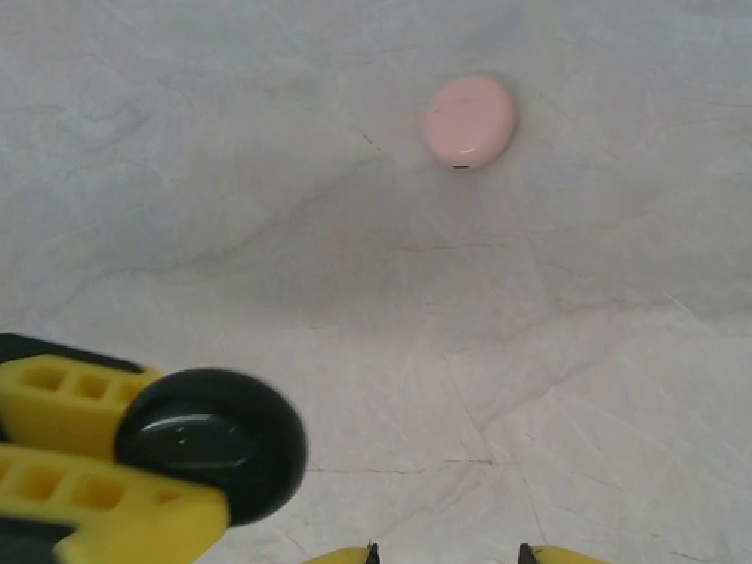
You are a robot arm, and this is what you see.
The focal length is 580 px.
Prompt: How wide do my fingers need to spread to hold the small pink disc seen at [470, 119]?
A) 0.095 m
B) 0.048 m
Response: B

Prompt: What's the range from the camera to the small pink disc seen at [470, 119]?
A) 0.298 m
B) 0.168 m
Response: A

